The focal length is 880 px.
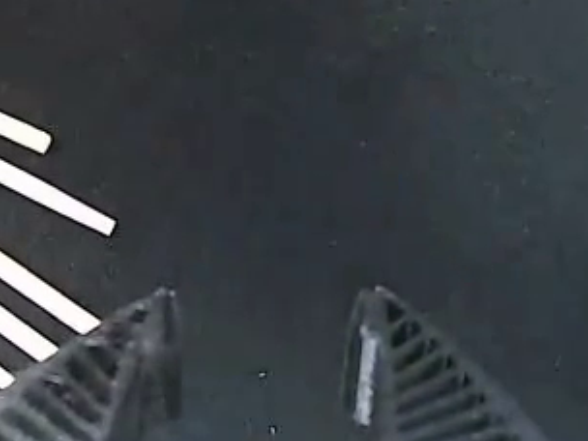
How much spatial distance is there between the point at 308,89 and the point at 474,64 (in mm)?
51

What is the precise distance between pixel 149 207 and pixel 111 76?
3.9cm

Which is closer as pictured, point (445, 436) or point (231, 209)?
point (445, 436)

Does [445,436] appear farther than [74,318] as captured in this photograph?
No

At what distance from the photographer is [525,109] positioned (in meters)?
0.26

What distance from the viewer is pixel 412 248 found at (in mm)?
254

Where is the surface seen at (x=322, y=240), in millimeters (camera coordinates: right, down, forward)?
(8, 6, 249)

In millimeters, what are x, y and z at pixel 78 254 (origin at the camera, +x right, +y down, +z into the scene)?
(-59, 9, 235)

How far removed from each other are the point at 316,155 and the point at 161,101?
0.153ft

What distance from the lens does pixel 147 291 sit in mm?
238

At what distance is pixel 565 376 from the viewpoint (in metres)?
0.26

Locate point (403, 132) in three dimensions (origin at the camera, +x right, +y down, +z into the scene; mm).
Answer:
(32, -26, 257)

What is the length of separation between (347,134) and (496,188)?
0.05 m

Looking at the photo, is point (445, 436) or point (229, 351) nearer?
point (445, 436)

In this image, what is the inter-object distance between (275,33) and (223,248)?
0.06 m

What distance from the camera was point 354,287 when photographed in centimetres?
25.0

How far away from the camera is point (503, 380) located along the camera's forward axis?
255mm

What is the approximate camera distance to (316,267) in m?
0.25

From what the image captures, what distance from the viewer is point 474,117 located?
0.26m

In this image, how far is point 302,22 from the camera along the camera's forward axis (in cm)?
25.5
